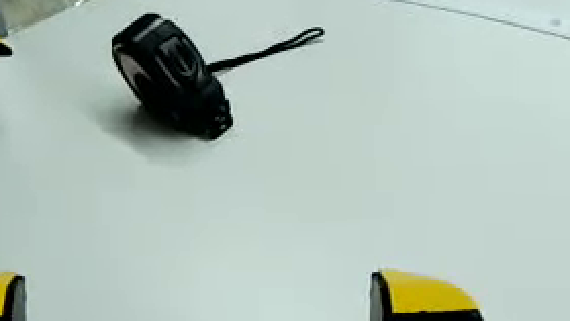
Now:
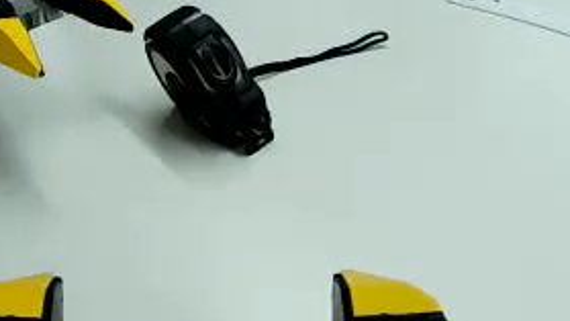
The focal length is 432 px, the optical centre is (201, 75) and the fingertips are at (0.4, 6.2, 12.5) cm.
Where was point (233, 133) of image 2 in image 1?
[198, 122]
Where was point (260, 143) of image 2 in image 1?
[221, 129]
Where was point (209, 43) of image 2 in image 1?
[173, 44]
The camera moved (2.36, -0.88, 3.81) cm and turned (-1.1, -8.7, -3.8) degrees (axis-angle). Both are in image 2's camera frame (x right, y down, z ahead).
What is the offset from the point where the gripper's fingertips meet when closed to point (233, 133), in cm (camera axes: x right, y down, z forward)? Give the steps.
Match in image 1: (198, 122)
Lens distortion: small
Corrected for the turn = (198, 122) rotated by (1.1, 8.7, 3.8) degrees = (261, 116)
Disparity in x = 261 - 233 = 28 px
Pixels from centre = 261 - 201 = 60 px
Depth = (focal length × move right - pixels from centre × move ahead) / disparity = (432 × 2.36 - 60 × 3.81) / 28 = (1019.52 - 228.6) / 28 = 790.92 / 28 = 28.2 cm
Right of the camera = (x - centre x) × depth / focal length = (233 - 201) × 28.2 / 432 = 2.1 cm
Down from the camera = (y - centre y) × depth / focal length = (133 - 75) × 28.2 / 432 = 3.8 cm
Offset = (right, down, depth) - fingertips = (2.1, 3.8, 28.2) - (0.4, 6.2, 12.5) = (1.7, -2.4, 15.7) cm
If I closed now, would that point be between the fingertips? no
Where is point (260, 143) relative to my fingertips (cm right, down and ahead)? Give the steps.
Match in image 1: (221, 129)
Lens distortion: small
Corrected for the turn = (221, 129) rotated by (1.1, 8.7, 3.8) degrees = (284, 125)
Disparity in x = 284 - 260 = 24 px
Pixels from centre = 284 - 201 = 83 px
Depth = (focal length × move right - pixels from centre × move ahead) / disparity = (432 × 2.36 - 83 × 3.81) / 24 = (1019.52 - 316.23) / 24 = 703.29 / 24 = 29.3 cm
Right of the camera = (x - centre x) × depth / focal length = (260 - 201) × 29.3 / 432 = 4.0 cm
Down from the camera = (y - centre y) × depth / focal length = (143 - 75) × 29.3 / 432 = 4.6 cm
Offset = (right, down, depth) - fingertips = (4.0, 4.6, 29.3) - (0.4, 6.2, 12.5) = (3.6, -1.6, 16.8) cm
If I closed now, would that point be between the fingertips? no
